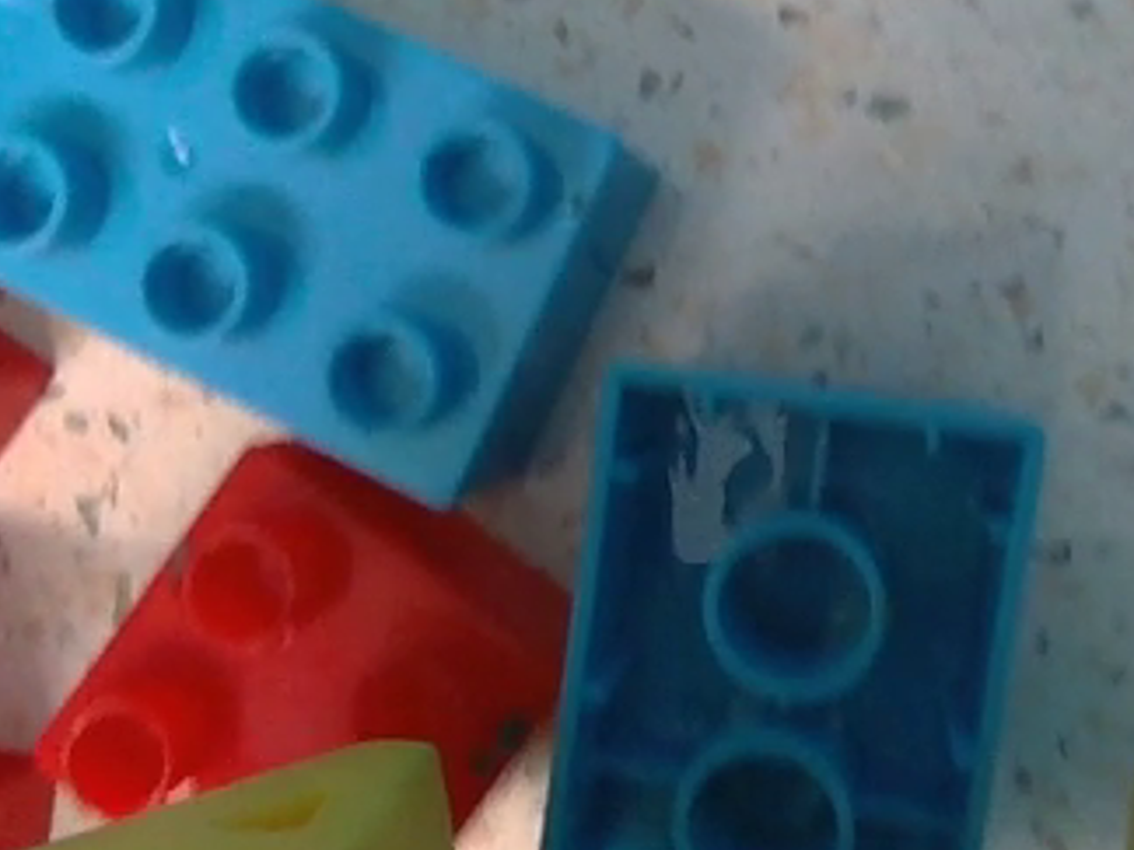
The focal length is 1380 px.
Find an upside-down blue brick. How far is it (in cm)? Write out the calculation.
Pixel: (782, 501)
Edge pixels: (557, 740), (987, 802)
Span in the image = √((987 - 557)² + (802 - 740)²) = 434 px
True span ≈ 3.0 cm
Depth = focal length × true span / span in the image = 1380 × 3.0 / 434 = 9.5 cm
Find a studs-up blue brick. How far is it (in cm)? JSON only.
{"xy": [222, 166], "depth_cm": 10.6}
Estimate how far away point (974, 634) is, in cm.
9.9
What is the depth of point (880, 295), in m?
0.12
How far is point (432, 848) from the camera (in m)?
0.09
